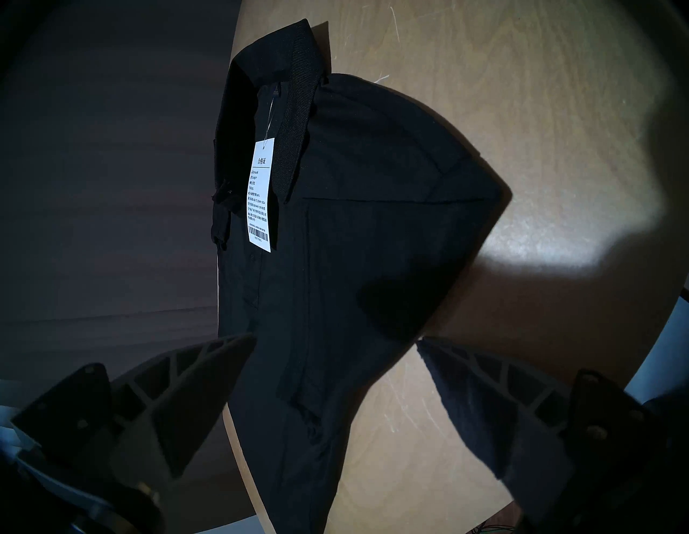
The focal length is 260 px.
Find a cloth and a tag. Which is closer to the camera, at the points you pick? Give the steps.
Cloth: at (381, 204), depth ≈ 13.0 cm
Tag: at (259, 178), depth ≈ 25.2 cm
Compare the depths: 13.0 < 25.2
Closer to the camera: cloth
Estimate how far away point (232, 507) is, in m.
1.797
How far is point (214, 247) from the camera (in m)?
1.099
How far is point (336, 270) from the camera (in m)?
0.164
